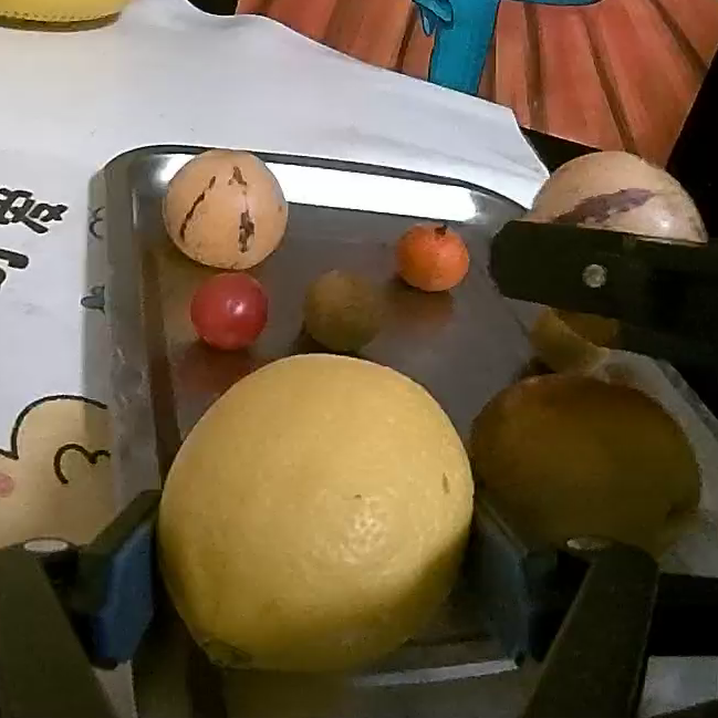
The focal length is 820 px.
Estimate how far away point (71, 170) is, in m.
0.343
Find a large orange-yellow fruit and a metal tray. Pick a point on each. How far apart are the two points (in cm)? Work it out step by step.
Large orange-yellow fruit: at (318, 502), depth: about 11.9 cm
Metal tray: at (465, 343), depth: about 30.1 cm
Gap across the image: about 5.7 cm
Depth gap = 30.1 - 11.9 = 18.2 cm
Distance = sqrt(gap across the image^2 + depth gap^2) = sqrt(5.7^2 + 18.2^2) = 19.1 cm
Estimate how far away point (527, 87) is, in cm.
95.4
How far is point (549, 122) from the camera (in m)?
0.978
